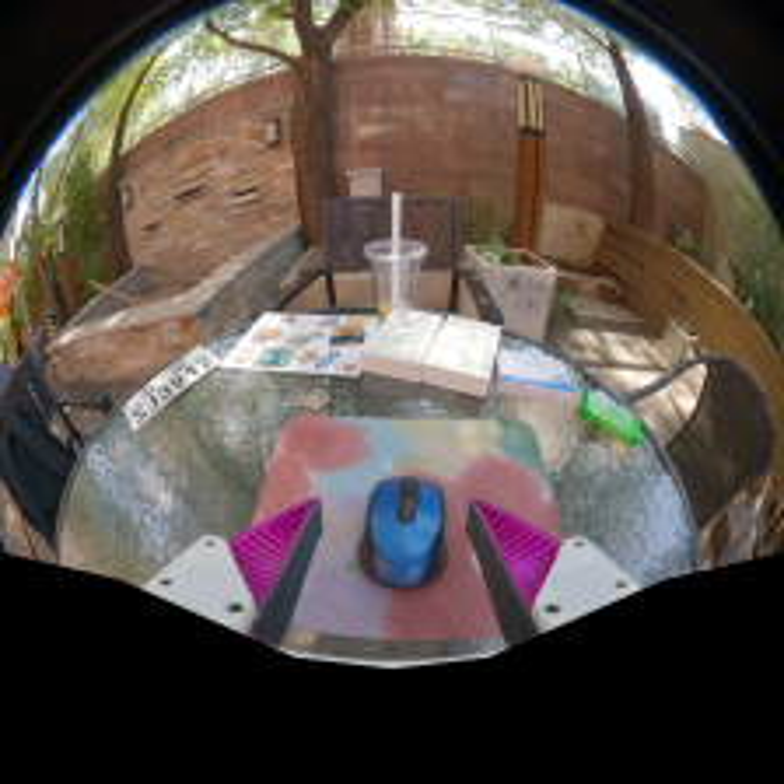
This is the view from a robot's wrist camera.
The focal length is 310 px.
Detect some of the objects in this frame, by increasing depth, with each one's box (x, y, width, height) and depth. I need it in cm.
blue computer mouse: [357, 476, 91, 112]; 17.9 cm
colorful mouse pad: [256, 416, 308, 224]; 27.3 cm
green plastic case: [578, 388, 62, 56]; 28.4 cm
white box: [497, 350, 84, 56]; 33.5 cm
white box: [424, 315, 76, 81]; 35.0 cm
white box: [360, 308, 84, 74]; 35.9 cm
clear plastic cup: [364, 238, 63, 80]; 41.6 cm
sticker sheet: [220, 312, 158, 66]; 42.7 cm
black chair: [273, 196, 231, 130]; 94.3 cm
white planter: [462, 245, 94, 98]; 145.4 cm
white box: [346, 168, 36, 28]; 241.4 cm

